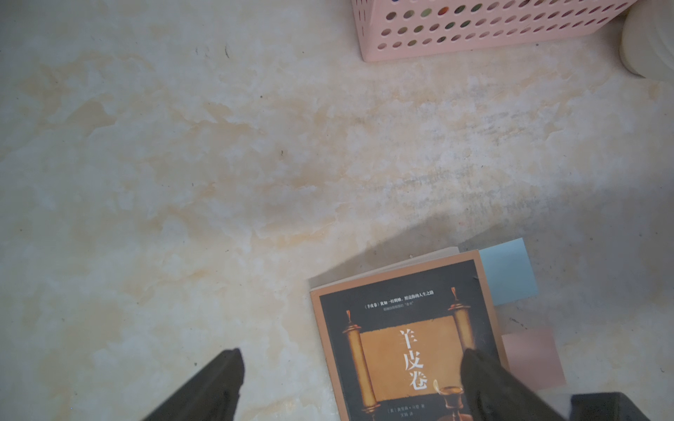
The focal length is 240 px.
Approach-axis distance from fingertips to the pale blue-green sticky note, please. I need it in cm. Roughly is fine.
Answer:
11
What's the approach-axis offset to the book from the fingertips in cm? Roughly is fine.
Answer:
7
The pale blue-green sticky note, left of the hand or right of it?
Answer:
right
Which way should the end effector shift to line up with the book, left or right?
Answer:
right
